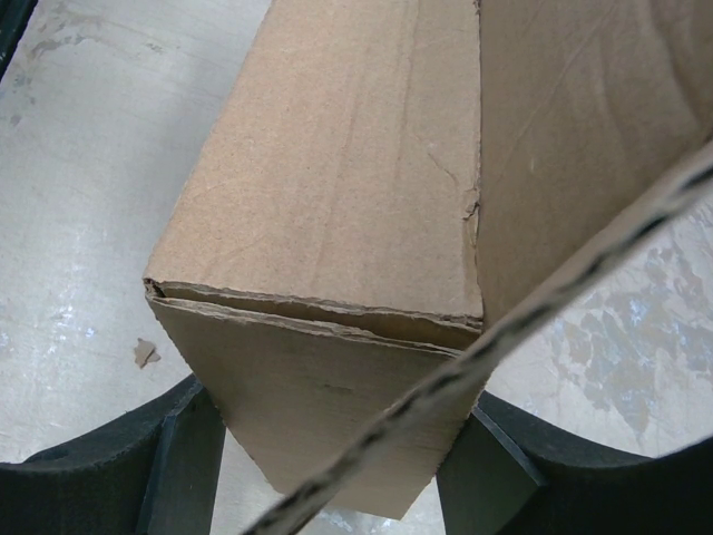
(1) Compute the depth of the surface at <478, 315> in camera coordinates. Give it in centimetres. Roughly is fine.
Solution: 8 centimetres
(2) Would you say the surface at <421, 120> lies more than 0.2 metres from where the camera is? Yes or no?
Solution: no
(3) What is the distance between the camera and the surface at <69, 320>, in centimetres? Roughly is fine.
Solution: 26 centimetres
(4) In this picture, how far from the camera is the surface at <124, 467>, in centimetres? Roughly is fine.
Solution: 7 centimetres
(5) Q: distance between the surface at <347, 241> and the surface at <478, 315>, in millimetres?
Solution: 26 millimetres
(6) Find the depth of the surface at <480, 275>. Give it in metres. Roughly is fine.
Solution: 0.08 metres
